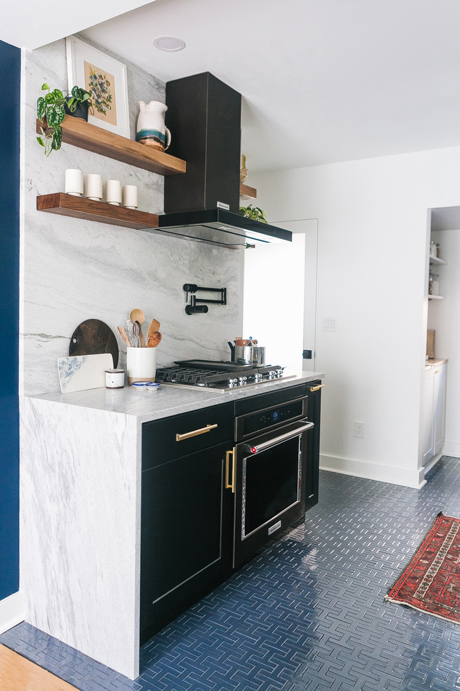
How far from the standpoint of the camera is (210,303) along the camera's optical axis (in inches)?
125

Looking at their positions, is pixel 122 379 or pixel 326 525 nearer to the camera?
pixel 122 379

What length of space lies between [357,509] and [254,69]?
104 inches

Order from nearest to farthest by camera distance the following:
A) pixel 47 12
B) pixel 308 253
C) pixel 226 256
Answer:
pixel 47 12
pixel 226 256
pixel 308 253

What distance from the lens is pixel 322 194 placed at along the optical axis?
4195mm

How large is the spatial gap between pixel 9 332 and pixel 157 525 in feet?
3.00

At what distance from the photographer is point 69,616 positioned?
191cm

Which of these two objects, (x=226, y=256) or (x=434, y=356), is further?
(x=434, y=356)

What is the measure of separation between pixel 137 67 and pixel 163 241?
0.85 metres

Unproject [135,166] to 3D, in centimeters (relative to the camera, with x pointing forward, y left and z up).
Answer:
(256, 47, 89)

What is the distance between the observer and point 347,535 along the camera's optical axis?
2941mm

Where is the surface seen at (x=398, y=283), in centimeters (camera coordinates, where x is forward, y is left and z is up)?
(390, -127, 47)

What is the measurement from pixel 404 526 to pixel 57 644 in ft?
6.74

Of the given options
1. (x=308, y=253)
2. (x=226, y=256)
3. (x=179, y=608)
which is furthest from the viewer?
(x=308, y=253)

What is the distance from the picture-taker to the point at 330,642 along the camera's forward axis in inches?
77.7

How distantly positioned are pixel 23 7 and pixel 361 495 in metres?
3.30

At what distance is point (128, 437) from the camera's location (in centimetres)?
171

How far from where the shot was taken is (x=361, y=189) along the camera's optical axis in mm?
4023

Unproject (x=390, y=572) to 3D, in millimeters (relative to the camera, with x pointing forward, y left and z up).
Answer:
(2537, -790, -1114)

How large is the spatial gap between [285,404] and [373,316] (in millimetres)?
1682

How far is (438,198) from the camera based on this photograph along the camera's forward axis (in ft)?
12.1

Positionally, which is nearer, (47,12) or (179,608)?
(47,12)

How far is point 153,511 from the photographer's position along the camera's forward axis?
71.7 inches
